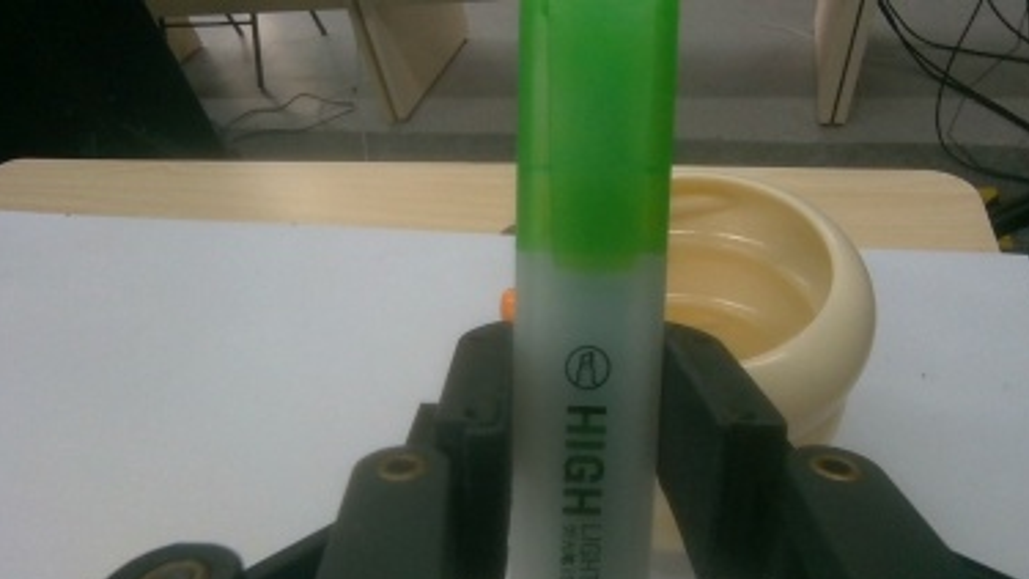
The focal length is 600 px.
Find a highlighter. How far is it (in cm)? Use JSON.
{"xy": [599, 45], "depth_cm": 7.9}
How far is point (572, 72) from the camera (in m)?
0.08
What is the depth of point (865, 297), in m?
0.15
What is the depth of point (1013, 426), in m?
0.23
